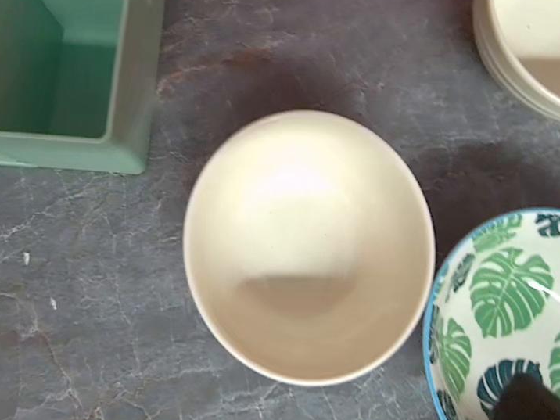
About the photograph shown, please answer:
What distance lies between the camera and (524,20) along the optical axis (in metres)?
0.320

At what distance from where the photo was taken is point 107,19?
286 millimetres

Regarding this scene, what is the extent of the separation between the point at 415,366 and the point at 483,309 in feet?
0.153

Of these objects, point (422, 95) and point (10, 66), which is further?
point (422, 95)

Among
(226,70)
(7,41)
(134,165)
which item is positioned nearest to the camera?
(7,41)

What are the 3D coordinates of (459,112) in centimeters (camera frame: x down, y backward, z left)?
(-5.8, -32.4, -10.8)

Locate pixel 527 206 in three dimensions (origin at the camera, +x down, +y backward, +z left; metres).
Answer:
(-0.005, -0.324, -0.142)

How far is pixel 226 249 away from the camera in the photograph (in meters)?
0.293

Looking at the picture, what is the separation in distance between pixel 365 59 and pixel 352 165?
8.3cm

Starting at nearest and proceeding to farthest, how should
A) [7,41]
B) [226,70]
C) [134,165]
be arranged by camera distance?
[7,41] → [134,165] → [226,70]

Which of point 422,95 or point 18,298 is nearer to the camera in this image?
point 18,298

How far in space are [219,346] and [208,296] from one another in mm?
56

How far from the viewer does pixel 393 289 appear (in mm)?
268

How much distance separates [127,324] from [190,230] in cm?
8.4

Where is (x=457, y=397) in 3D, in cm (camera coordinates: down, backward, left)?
(8.2, -28.7, -8.5)

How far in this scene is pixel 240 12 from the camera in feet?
1.045

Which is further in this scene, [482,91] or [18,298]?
[482,91]

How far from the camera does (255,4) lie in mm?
319

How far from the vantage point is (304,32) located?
320 millimetres

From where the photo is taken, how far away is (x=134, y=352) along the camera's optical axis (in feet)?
0.990

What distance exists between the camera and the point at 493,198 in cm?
32.3

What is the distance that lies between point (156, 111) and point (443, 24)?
0.186 meters

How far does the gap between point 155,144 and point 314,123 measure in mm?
105
